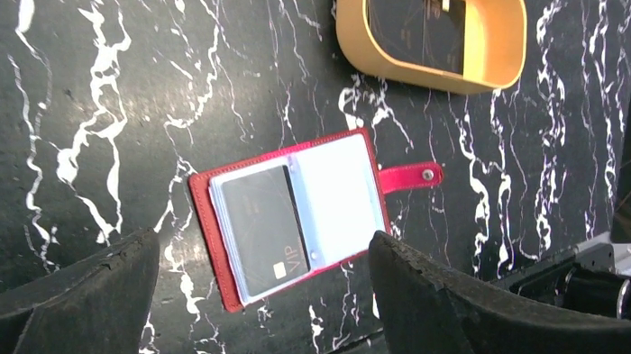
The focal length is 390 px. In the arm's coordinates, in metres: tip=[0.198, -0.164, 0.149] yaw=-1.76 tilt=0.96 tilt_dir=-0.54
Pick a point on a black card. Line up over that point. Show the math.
Black card: at (259, 229)
Going straight down, the gripper lands at: (180, 213)
Gap right in the image ≈ 0.053 m
Gap up in the image ≈ -0.012 m
Image right, in the arm's axes = (cos(yaw), sin(yaw)) = (cos(-1.76), sin(-1.76)) = (-0.188, -0.982)
Image up, in the arm's axes = (-sin(yaw), cos(yaw)) = (0.982, -0.188)
Move = gap right * image right + gap up * image up = 0.053 * (-0.188, -0.982) + (-0.012) * (0.982, -0.188) = (-0.022, -0.050) m
New position = tip + move = (0.198, -0.164) + (-0.022, -0.050) = (0.176, -0.214) m
Distance to move = sqrt((-0.022)^2 + (-0.050)^2) = 0.055 m
Lined up already (within 0.02 m)? 0.055 >= 0.02, so no
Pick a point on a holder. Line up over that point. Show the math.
Holder: at (339, 193)
Going straight down, the gripper lands at: (180, 213)
Gap right in the image ≈ 0.124 m
Gap up in the image ≈ 0.013 m
Image right, in the arm's axes = (cos(yaw), sin(yaw)) = (cos(-1.76), sin(-1.76)) = (-0.188, -0.982)
Image up, in the arm's axes = (-sin(yaw), cos(yaw)) = (0.982, -0.188)
Move = gap right * image right + gap up * image up = 0.124 * (-0.188, -0.982) + 0.013 * (0.982, -0.188) = (-0.011, -0.124) m
New position = tip + move = (0.198, -0.164) + (-0.011, -0.124) = (0.187, -0.288) m
Distance to move = sqrt((-0.011)^2 + (-0.124)^2) = 0.124 m
Lined up already (within 0.02 m)? 0.124 >= 0.02, so no
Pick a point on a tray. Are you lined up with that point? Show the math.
Tray: at (507, 49)
Going straight down, the gripper lands at: (180, 213)
Gap right in the image ≈ 0.300 m
Gap up in the image ≈ 0.150 m
Image right, in the arm's axes = (cos(yaw), sin(yaw)) = (cos(-1.76), sin(-1.76)) = (-0.188, -0.982)
Image up, in the arm's axes = (-sin(yaw), cos(yaw)) = (0.982, -0.188)
Move = gap right * image right + gap up * image up = 0.300 * (-0.188, -0.982) + 0.150 * (0.982, -0.188) = (0.091, -0.323) m
New position = tip + move = (0.198, -0.164) + (0.091, -0.323) = (0.289, -0.487) m
Distance to move = sqrt(0.091^2 + (-0.323)^2) = 0.336 m
Lined up (within 0.02 m)? 0.336 >= 0.02, so no
